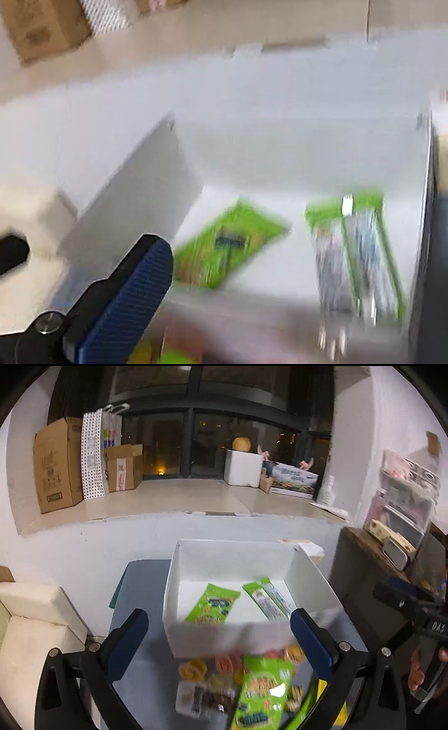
### Is the separation between the green snack packet located at column 227, row 252 and the camera under 10 in?
1: Yes
2: No
2: No

### Which is closer: pixel column 390, row 145, pixel column 237, row 158?
1: pixel column 237, row 158
2: pixel column 390, row 145
2: pixel column 390, row 145

### Tell me if pixel column 219, row 179 is beyond 30 in from the camera.
1: No
2: Yes
1: No

